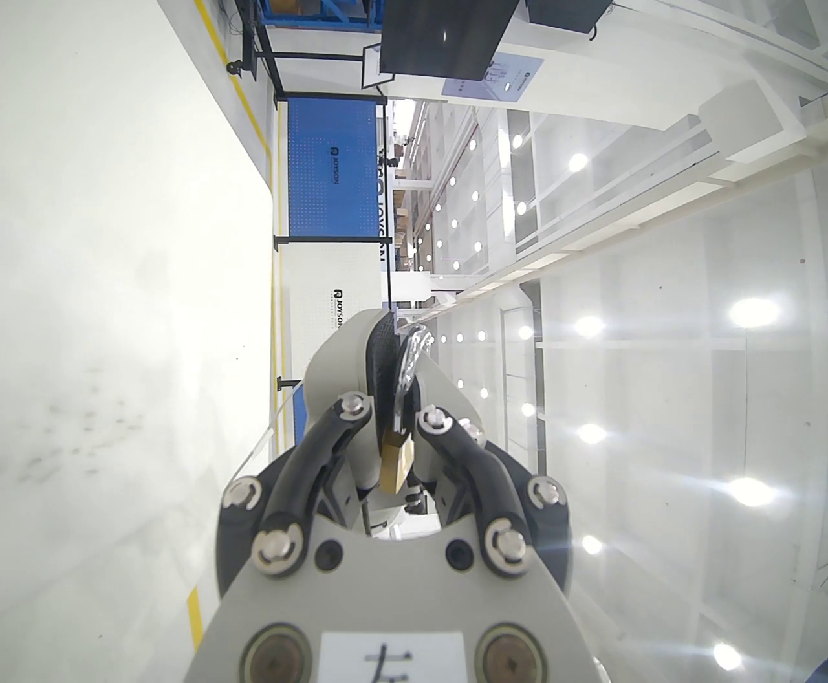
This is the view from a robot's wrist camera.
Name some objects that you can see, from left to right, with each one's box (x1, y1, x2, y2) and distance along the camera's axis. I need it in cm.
- white partition panel: [279, 243, 384, 378], 299.3 cm
- blue perforated panel: [288, 98, 379, 237], 294.3 cm
- blue and white poster: [442, 52, 544, 102], 276.5 cm
- ceiling light: [569, 153, 589, 173], 424.5 cm
- ceiling light: [575, 316, 605, 338], 468.6 cm
- ceiling light: [576, 424, 606, 445], 454.0 cm
- ceiling light: [582, 535, 604, 555], 440.0 cm

